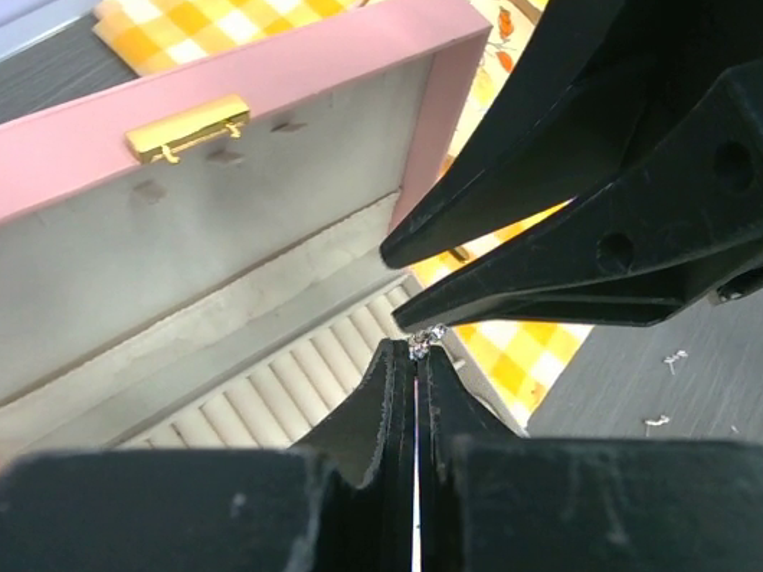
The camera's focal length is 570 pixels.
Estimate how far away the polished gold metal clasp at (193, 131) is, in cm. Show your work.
True size ≈ 3.1 cm
Endpoints: (135, 153), (248, 112)
Size in pixels = sqrt((248 - 135)^2 + (153 - 112)^2) = 120 px
Depth = focal length * true size / size in pixels = 570 * 3.1 / 120 = 14.7 cm
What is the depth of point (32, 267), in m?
0.172
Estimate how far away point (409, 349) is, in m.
0.133
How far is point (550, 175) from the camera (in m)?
0.154
